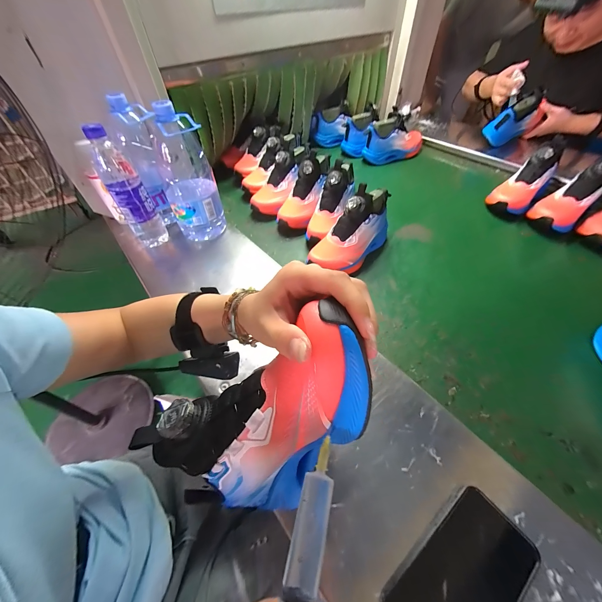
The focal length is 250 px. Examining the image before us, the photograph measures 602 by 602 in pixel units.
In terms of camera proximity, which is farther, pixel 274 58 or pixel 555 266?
pixel 274 58

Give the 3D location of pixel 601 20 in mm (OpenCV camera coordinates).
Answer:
(805, -750, 679)

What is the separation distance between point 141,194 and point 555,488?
778 millimetres

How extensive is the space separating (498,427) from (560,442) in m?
0.075

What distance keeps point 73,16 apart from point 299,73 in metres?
0.554

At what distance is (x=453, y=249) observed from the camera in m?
0.574

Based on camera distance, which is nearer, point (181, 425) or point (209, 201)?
point (181, 425)

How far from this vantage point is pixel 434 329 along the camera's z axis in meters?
0.447

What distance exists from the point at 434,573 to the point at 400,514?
5.0cm

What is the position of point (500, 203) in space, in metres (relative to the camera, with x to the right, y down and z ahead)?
(0.491, -0.239, 0.624)

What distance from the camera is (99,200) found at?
0.594m

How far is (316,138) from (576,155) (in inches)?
34.10

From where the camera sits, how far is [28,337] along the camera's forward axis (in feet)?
0.662

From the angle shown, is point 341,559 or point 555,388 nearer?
point 341,559

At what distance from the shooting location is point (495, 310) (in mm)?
474

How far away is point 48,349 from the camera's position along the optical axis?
0.689 ft

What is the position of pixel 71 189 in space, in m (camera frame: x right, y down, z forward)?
(-1.483, -0.722, 1.639)

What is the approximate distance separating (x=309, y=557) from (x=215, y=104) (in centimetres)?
84.8

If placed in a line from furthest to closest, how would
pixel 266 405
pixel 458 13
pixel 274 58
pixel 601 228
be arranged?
pixel 458 13 → pixel 274 58 → pixel 601 228 → pixel 266 405

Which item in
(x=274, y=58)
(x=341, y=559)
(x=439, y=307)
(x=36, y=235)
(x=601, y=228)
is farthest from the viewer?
(x=36, y=235)

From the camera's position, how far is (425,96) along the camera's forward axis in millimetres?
1442

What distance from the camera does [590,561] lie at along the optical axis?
0.244 m

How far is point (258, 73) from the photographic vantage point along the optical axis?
68.2 centimetres
